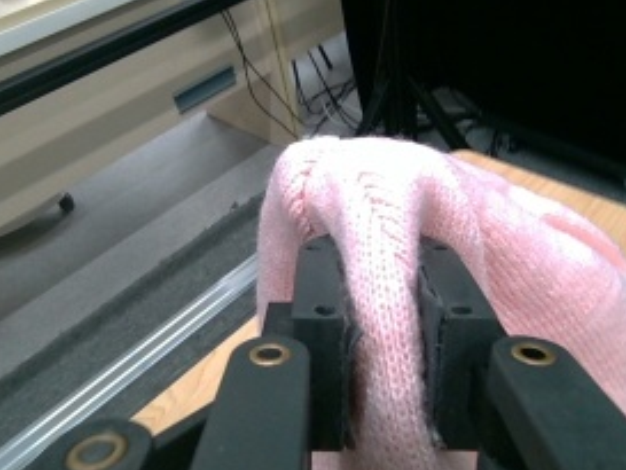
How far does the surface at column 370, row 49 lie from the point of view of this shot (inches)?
about 61.6 in
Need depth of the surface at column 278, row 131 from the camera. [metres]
about 1.803 m
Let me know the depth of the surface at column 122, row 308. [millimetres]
about 1392 mm
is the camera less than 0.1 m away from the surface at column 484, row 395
yes
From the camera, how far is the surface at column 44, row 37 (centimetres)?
about 108.2 cm
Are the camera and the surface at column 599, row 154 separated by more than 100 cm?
yes
